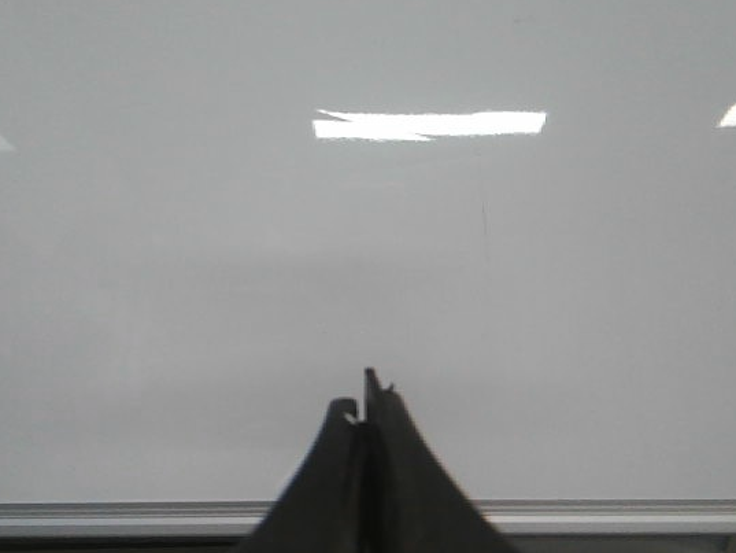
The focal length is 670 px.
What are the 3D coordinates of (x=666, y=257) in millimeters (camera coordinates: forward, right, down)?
(347, 151, -10)

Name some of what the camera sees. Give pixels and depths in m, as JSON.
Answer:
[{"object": "rail", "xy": [88, 516], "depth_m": 0.381}]

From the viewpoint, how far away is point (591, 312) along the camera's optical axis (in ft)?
1.153

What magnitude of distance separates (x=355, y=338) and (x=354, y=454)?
0.858 ft

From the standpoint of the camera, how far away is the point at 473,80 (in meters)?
0.335

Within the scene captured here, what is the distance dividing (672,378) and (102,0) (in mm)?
346

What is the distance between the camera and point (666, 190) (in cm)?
34.3

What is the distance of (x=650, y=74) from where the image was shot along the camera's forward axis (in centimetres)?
33.5

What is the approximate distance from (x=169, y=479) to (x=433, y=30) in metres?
0.275

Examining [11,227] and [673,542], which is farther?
[673,542]

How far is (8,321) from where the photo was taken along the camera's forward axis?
354mm

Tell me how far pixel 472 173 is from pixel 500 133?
0.024 meters

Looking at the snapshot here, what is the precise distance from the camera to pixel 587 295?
13.78 inches

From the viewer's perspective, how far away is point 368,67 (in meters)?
0.334

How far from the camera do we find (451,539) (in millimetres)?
72

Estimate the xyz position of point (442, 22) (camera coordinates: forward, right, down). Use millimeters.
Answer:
(331, 36, -125)
